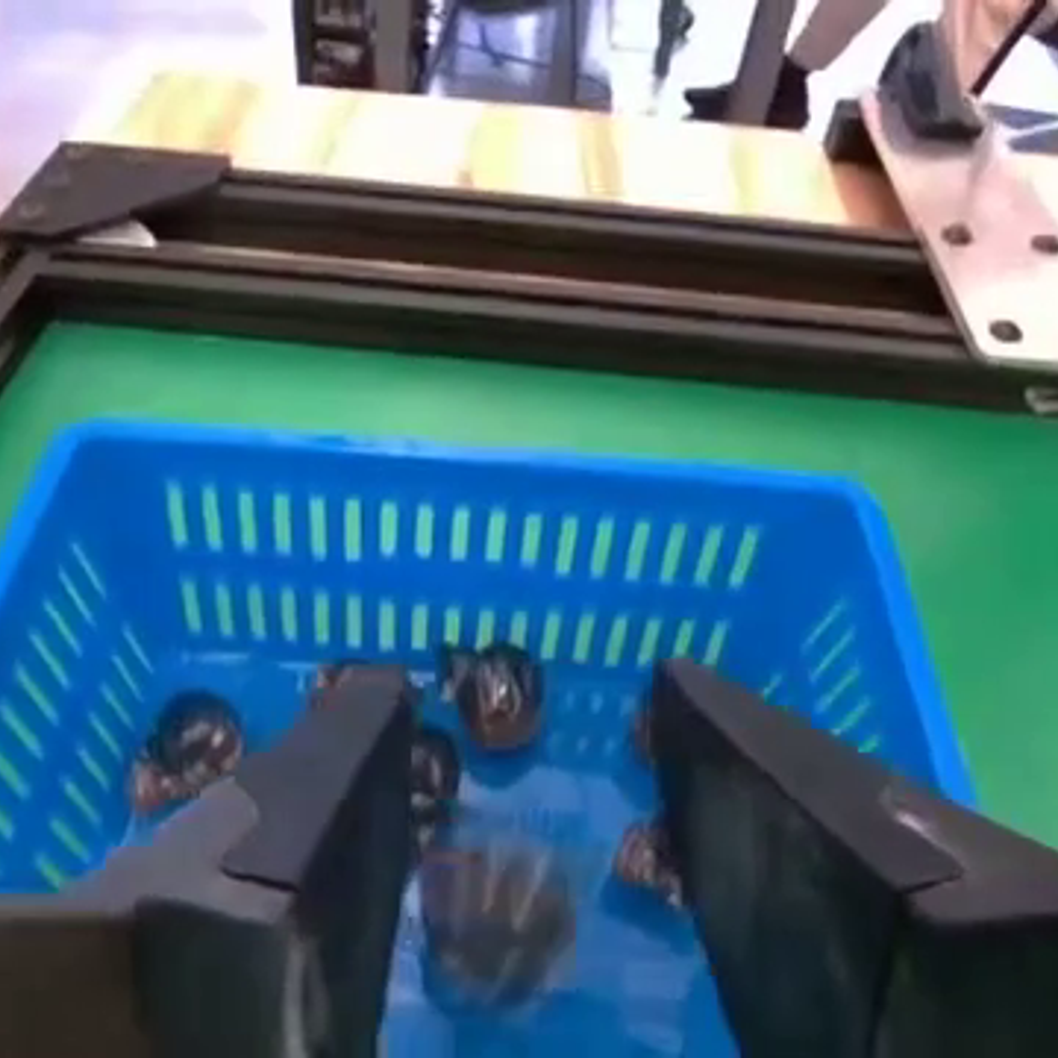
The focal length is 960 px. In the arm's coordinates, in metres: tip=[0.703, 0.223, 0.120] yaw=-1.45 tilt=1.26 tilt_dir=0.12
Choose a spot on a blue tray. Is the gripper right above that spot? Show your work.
Blue tray: at (145, 648)
Going straight down, the gripper lands at: (500, 1025)
Offset right in the picture ≈ -0.075 m
Offset up in the picture ≈ 0.073 m
Picture right, in the arm's axes = (cos(yaw), sin(yaw)) = (cos(-1.45), sin(-1.45)) = (0.121, -0.993)
Picture up, in the arm's axes = (-sin(yaw), cos(yaw)) = (0.993, 0.121)
Move = offset right × picture right + offset up × picture up = -0.075 × (0.121, -0.993) + 0.073 × (0.993, 0.121) = (0.063, 0.083) m
New position = tip + move = (0.703, 0.223) + (0.063, 0.083) = (0.766, 0.306) m
Distance to move = √(0.063² + 0.083²) = 0.104 m
Lined up (within 0.02 m)? 0.104 ≥ 0.02, so no
